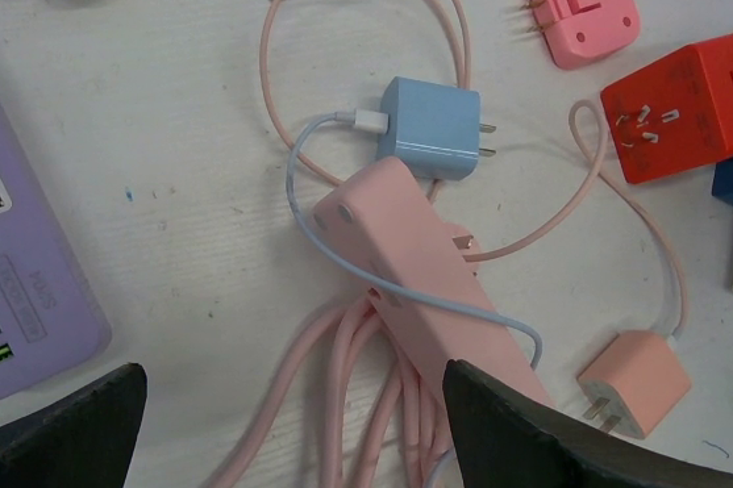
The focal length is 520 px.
In this photo, which edge of the red cube socket seen at column 671, row 112 faces toward the pink power strip seen at column 378, row 221: left or right?

Left

If pixels are streamed from the bottom row upward, does the red cube socket seen at column 671, row 112 arrive before the pink power strip seen at column 378, row 221?

No

Tap the pink power strip seen at column 378, row 221 on its side farthest from the red cube socket seen at column 671, row 112. Does it scoot right or left as the camera sees it?

Right

With y measured upward from the image's bottom edge, which of the red cube socket seen at column 671, row 112 or the pink power strip seen at column 378, row 221 comes first when sorting by y ascending?

The pink power strip

